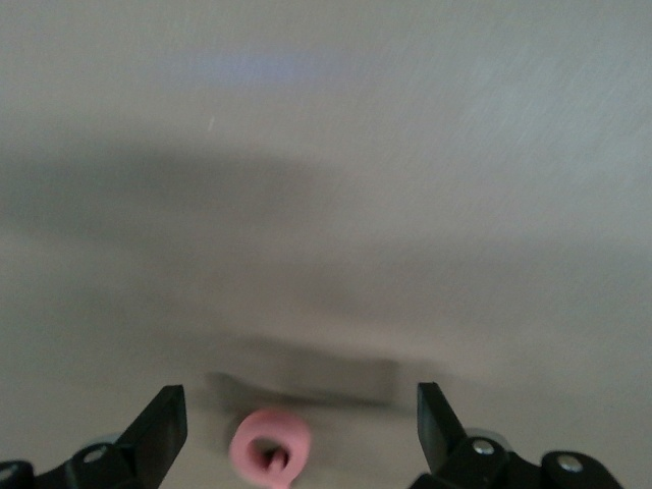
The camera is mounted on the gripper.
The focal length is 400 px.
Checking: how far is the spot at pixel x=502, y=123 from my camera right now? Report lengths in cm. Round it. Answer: Depth: 14 centimeters.
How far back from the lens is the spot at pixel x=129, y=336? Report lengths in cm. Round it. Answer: Maybe 16 centimeters.
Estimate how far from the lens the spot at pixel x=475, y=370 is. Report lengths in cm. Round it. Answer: It's 16 centimeters away.
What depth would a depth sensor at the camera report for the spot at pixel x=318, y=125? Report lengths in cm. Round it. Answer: Depth: 14 centimeters.
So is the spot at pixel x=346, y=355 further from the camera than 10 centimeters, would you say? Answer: yes
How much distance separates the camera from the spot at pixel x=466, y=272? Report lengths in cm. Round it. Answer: Somewhere near 15 centimeters.
